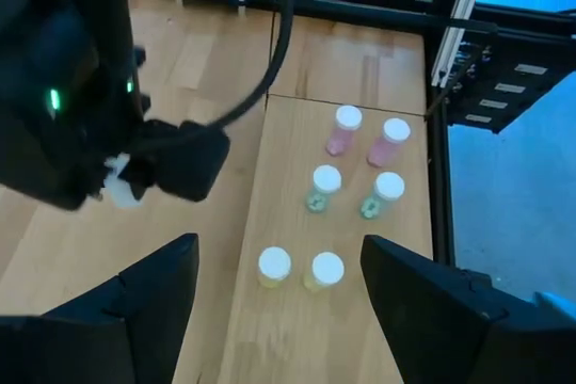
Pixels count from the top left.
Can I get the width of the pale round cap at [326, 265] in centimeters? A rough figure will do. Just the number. 3
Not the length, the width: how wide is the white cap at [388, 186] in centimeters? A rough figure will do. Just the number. 3
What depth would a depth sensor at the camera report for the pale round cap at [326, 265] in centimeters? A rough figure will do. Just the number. 29
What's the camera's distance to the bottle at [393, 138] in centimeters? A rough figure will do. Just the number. 34
